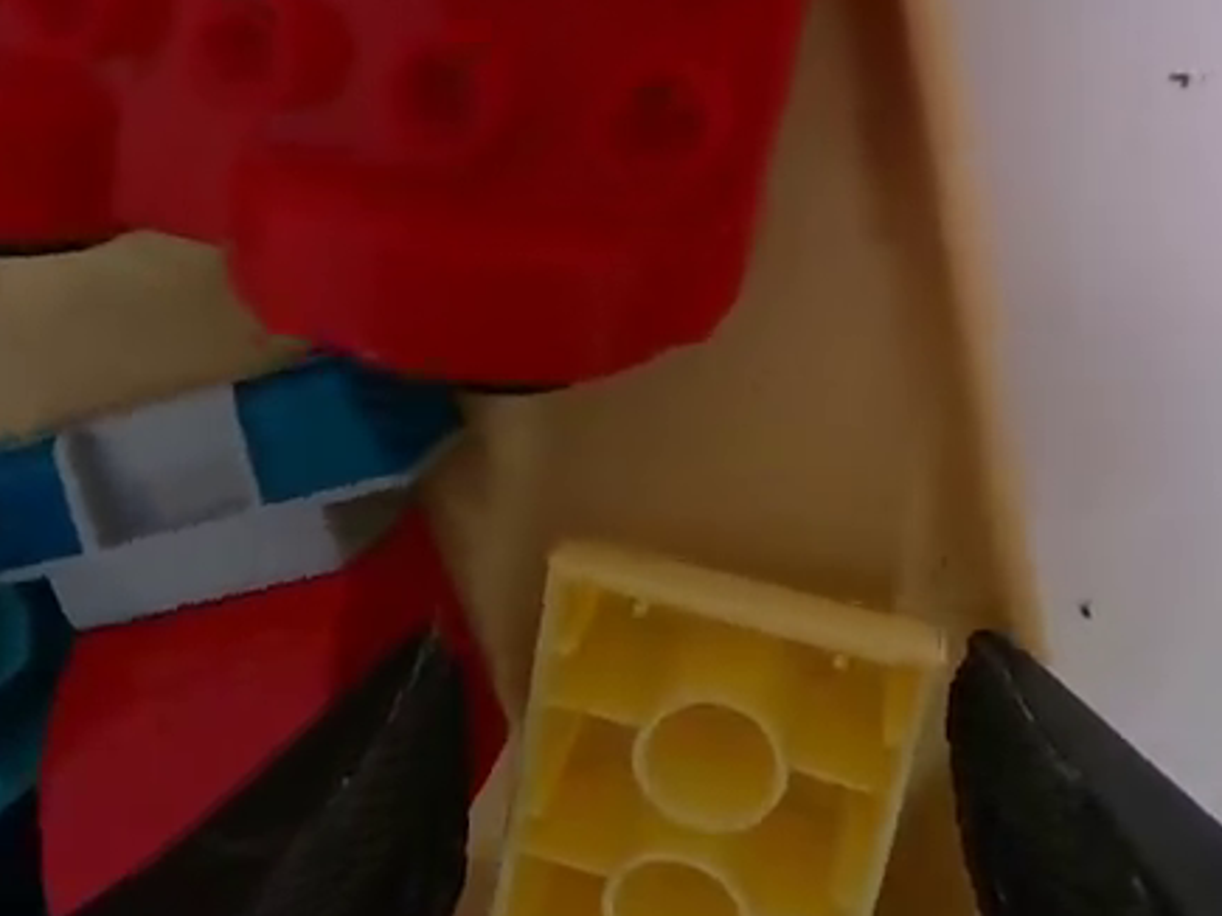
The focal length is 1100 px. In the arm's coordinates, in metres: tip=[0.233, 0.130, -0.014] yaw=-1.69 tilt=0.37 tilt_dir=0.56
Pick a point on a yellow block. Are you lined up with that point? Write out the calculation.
Yellow block: pixel (714, 774)
Spot straight below the gripper: (704, 690)
Gap right in the picture ≈ 0.001 m
Gap up in the picture ≈ -0.007 m
Picture right, in the arm's axes = (cos(yaw), sin(yaw)) = (cos(-1.69), sin(-1.69)) = (-0.119, -0.993)
Picture up, in the arm's axes = (-sin(yaw), cos(yaw)) = (0.993, -0.119)
Move = gap right × picture right + gap up × picture up = 0.001 × (-0.119, -0.993) + (-0.007) × (0.993, -0.119) = (-0.007, 0.000) m
Goal = tip + move = (0.233, 0.130) + (-0.007, 0.000) = (0.226, 0.130) m
Distance to move = √((-0.007)² + 0.000²) = 0.007 m
Lined up (within 0.02 m)? 0.007 < 0.02, so yes
